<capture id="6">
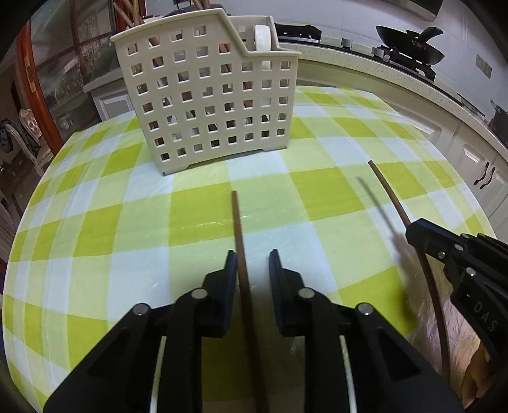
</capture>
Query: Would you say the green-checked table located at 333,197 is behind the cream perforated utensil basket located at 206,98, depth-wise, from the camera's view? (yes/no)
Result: Yes
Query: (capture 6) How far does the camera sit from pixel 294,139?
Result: That's 22.5 cm.
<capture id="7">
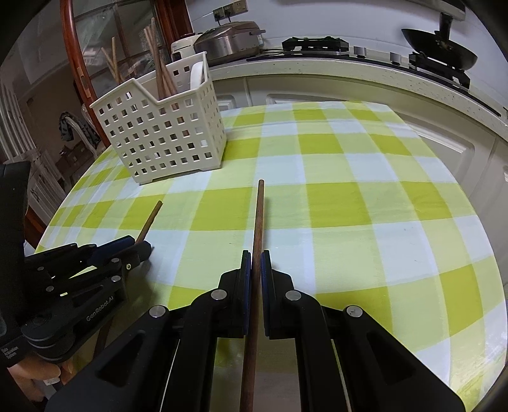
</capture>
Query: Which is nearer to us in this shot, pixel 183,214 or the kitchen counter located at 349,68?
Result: Should be pixel 183,214.
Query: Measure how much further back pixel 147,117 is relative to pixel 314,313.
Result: 12.1 cm behind.
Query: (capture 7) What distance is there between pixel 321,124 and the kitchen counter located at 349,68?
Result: That's roughly 19.9 cm.
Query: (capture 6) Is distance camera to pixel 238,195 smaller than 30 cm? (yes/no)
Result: Yes
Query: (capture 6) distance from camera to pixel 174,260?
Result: Approximately 13.4 cm.
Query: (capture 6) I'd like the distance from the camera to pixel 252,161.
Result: Around 19.8 cm.
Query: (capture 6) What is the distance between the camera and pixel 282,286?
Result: Estimated at 8.7 cm.
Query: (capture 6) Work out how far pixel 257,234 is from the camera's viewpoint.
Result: Roughly 14.7 cm from the viewpoint.
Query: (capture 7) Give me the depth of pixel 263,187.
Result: 19.4 cm from the camera.
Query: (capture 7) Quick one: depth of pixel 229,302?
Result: Its depth is about 7.6 cm.
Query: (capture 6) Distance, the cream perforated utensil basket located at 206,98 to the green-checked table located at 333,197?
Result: Roughly 14.0 cm.
